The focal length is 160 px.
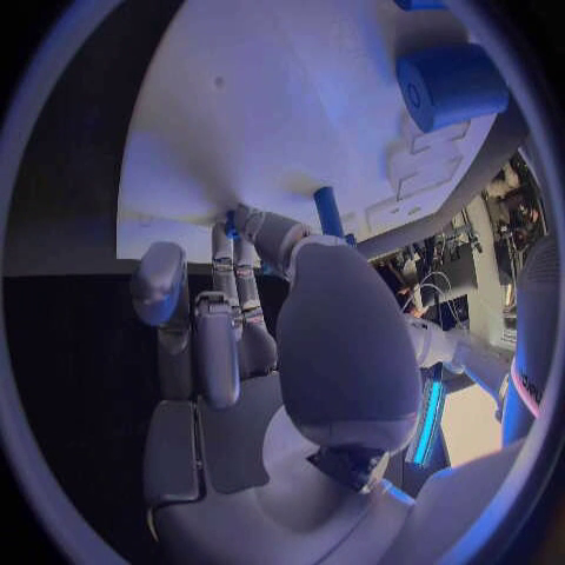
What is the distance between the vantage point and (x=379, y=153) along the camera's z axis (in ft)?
0.305

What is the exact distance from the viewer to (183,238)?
141 mm

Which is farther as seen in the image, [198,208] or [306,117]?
[198,208]

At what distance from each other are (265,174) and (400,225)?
1.058 feet

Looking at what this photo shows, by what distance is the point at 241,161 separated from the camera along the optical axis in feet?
0.274

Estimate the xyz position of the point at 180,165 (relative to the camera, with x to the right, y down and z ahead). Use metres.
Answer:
(-0.055, -0.052, 0.070)

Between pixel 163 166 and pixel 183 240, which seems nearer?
pixel 163 166

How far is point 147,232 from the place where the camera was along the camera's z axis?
0.367 ft

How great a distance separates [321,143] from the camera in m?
0.083

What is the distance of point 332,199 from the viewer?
0.112m

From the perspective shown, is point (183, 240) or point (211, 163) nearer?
point (211, 163)

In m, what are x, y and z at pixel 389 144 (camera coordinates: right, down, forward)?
(0.082, -0.082, 0.084)

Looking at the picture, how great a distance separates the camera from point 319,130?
0.074 meters

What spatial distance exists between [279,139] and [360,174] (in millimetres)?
82

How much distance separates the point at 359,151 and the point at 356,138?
0.013m

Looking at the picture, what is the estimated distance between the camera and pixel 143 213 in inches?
3.55

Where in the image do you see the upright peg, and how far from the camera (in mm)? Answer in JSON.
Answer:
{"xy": [328, 212], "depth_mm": 111}

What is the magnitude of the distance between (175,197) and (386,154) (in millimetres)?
161
